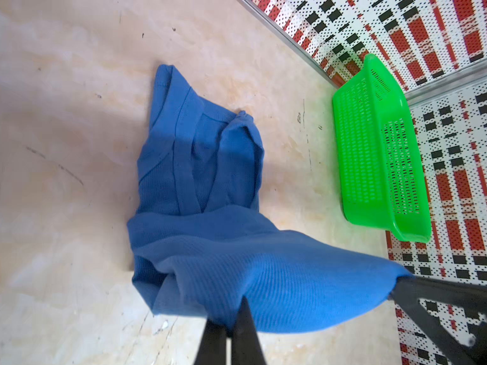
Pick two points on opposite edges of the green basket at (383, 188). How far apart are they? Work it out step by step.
Actual span ≈ 32.5 cm
Edges: (364, 60), (389, 230)
Span in pixels = √((389 - 364)² + (230 - 60)²) = 172 px
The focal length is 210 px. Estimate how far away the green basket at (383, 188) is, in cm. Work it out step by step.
Depth = focal length × actual span / span in pixels = 210 × 32.5 / 172 = 39.7 cm
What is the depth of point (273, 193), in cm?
34.3
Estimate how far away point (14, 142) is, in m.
0.167
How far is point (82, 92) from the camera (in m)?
0.201
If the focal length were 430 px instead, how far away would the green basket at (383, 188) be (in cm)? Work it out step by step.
Depth = focal length × actual span / span in pixels = 430 × 32.5 / 172 = 81.2 cm
